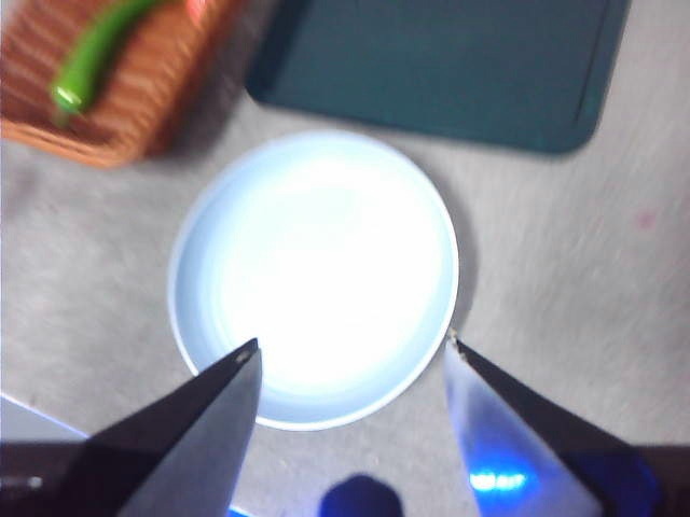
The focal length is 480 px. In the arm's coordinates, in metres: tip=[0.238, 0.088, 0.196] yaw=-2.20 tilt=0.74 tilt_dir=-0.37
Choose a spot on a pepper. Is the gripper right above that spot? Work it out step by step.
Pepper: pixel (72, 88)
Going straight down, the gripper lands at: (417, 395)
Error right in the image ~ -0.264 m
Error up in the image ~ 0.238 m
Image right, in the arm's axes = (cos(yaw), sin(yaw)) = (cos(-2.20), sin(-2.20)) = (-0.589, -0.808)
Image up, in the arm's axes = (-sin(yaw), cos(yaw)) = (0.808, -0.589)
Move = error right * image right + error up * image up = -0.264 * (-0.589, -0.808) + 0.238 * (0.808, -0.589) = (0.348, 0.073) m
New position = tip + move = (0.238, 0.088) + (0.348, 0.073) = (0.586, 0.161) m
Distance to move = sqrt(0.348**2 + 0.073**2) = 0.356 m
Lined up (within 0.02 m)? 0.356 >= 0.02, so no
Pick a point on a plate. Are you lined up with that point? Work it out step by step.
Plate: pixel (317, 252)
Going straight down, the gripper lands at: (417, 395)
Error right in the image ~ -0.067 m
Error up in the image ~ 0.099 m
Image right, in the arm's axes = (cos(yaw), sin(yaw)) = (cos(-2.20), sin(-2.20)) = (-0.589, -0.808)
Image up, in the arm's axes = (-sin(yaw), cos(yaw)) = (0.808, -0.589)
Move = error right * image right + error up * image up = -0.067 * (-0.589, -0.808) + 0.099 * (0.808, -0.589) = (0.119, -0.004) m
New position = tip + move = (0.238, 0.088) + (0.119, -0.004) = (0.357, 0.084) m
Distance to move = sqrt(0.119**2 + (-0.004)**2) = 0.119 m
Lined up (within 0.02 m)? 0.119 >= 0.02, so no
